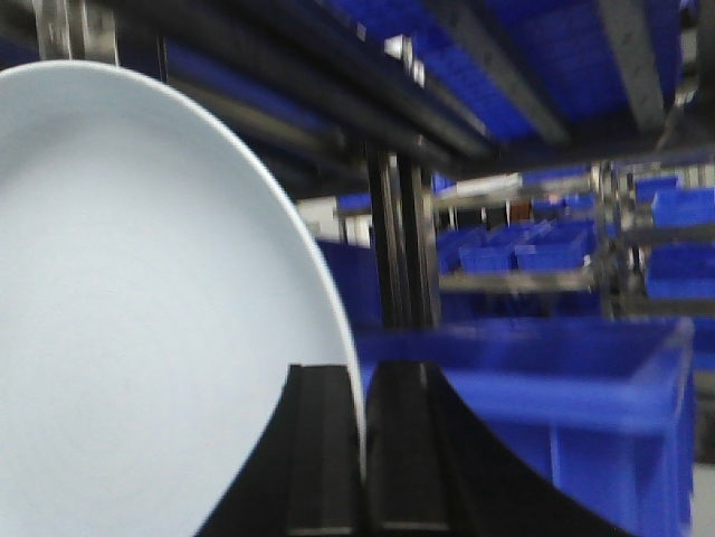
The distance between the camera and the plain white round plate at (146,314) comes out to 17cm.
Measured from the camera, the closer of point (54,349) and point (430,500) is point (430,500).
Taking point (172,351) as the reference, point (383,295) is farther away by 91cm.
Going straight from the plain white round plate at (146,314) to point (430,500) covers 12cm.
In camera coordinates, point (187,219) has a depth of 16cm.
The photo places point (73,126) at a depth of 17cm.
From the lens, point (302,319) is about 14cm away.
